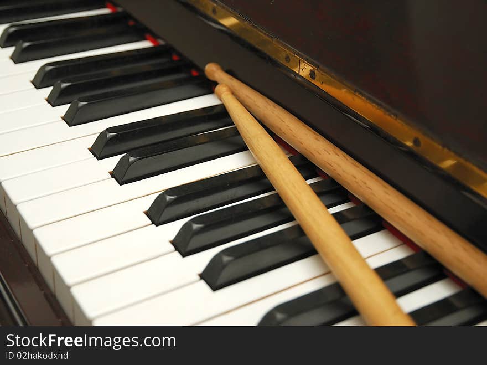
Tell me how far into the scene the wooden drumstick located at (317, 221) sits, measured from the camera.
The wooden drumstick located at (317, 221) sits about 488 mm away.
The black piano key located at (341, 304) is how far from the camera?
The depth is 467 mm.
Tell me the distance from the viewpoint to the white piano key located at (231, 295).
Its depth is about 474 mm.
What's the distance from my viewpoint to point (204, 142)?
Roughly 573 mm.
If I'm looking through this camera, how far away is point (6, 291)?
Point (6, 291) sits about 524 mm away.
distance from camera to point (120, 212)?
Roughly 521 mm.
